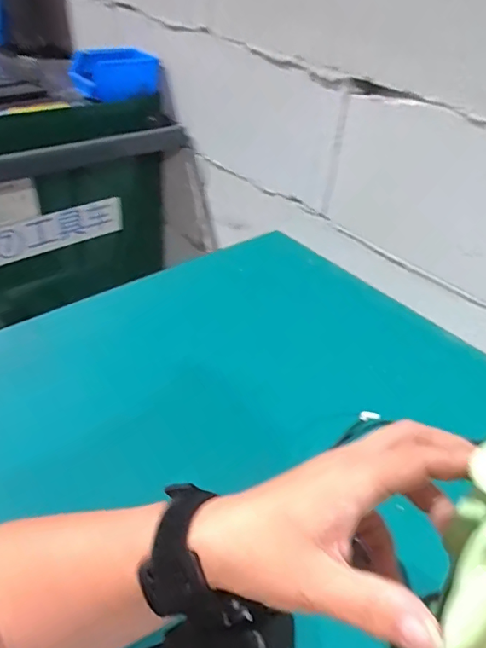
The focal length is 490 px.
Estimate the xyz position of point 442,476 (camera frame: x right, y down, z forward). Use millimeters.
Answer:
(90, 69, 221)

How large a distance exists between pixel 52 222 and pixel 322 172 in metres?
0.502

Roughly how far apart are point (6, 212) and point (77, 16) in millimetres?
404

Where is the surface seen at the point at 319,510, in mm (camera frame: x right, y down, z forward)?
(33, 82, 215)

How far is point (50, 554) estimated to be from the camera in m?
0.292

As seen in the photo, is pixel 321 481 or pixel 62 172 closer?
pixel 321 481

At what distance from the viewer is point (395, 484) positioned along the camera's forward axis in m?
0.217

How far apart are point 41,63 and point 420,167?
90.0 cm

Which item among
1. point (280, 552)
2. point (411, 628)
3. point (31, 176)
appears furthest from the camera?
point (31, 176)

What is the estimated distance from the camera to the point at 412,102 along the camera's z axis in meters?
0.577

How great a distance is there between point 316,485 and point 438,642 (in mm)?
71

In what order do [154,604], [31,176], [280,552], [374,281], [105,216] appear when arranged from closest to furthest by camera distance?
1. [280,552]
2. [154,604]
3. [374,281]
4. [31,176]
5. [105,216]

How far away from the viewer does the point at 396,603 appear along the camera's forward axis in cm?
18.5

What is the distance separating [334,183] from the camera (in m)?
0.715

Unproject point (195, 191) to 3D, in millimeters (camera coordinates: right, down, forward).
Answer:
(-93, -260, 964)

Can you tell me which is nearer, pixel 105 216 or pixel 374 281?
pixel 374 281

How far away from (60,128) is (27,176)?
0.099 m

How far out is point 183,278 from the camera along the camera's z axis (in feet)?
2.392

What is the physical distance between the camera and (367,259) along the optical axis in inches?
28.83

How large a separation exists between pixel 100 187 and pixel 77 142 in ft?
0.364

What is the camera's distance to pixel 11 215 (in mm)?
860

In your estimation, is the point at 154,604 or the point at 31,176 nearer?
the point at 154,604

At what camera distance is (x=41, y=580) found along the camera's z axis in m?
0.287
